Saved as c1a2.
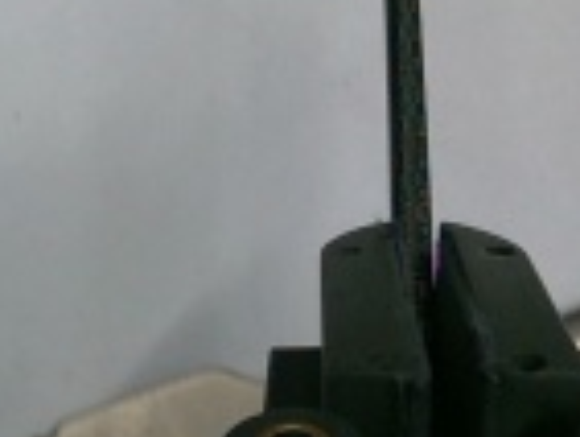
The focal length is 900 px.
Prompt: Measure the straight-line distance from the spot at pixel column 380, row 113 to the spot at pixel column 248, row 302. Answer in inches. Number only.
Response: 2.0

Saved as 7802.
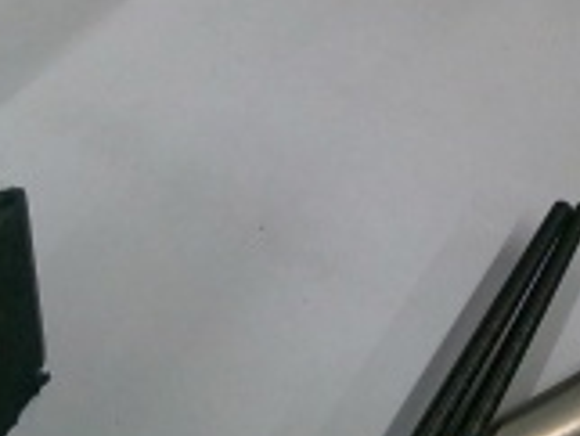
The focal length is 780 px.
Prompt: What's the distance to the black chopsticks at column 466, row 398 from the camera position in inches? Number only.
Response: 5.9

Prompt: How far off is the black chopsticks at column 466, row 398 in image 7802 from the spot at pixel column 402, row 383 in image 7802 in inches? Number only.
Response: 0.6

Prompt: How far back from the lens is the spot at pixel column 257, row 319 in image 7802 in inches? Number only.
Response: 6.5

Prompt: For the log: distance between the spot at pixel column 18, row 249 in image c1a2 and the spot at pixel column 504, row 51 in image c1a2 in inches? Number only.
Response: 4.3

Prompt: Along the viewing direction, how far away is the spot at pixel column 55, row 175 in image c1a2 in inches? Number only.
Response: 6.4

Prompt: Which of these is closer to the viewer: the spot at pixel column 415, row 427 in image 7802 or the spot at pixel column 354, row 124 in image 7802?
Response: spot at pixel column 415, row 427 in image 7802

